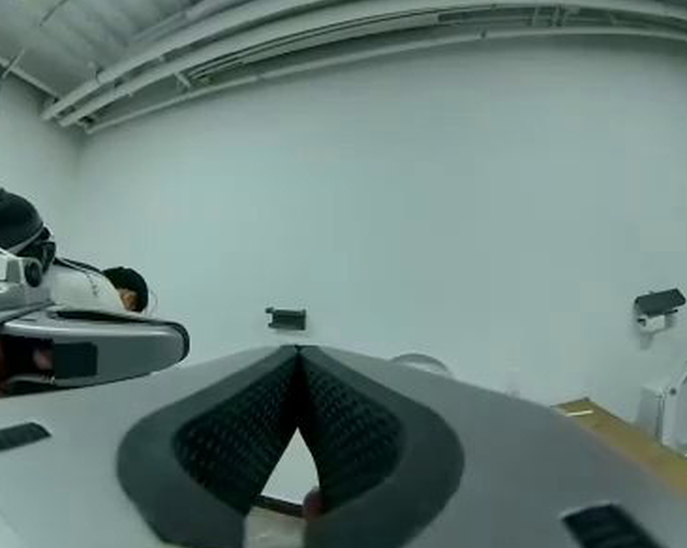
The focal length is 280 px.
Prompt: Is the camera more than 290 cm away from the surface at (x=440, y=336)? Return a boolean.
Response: False

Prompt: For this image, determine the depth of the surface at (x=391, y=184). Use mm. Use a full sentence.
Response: The surface at (x=391, y=184) sits 1287 mm from the camera.

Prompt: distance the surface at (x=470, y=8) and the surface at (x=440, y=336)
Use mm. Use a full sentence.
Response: The real-world distance between the surface at (x=470, y=8) and the surface at (x=440, y=336) is approximately 1657 mm.

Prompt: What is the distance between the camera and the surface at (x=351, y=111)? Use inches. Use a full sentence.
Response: In this image, the depth of the surface at (x=351, y=111) is roughly 52.9 in.

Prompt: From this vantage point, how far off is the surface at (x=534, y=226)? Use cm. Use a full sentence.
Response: The surface at (x=534, y=226) sits 114.5 cm from the camera.

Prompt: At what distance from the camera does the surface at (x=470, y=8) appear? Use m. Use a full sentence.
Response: The z-distance from the camera to the surface at (x=470, y=8) is 1.049 m.

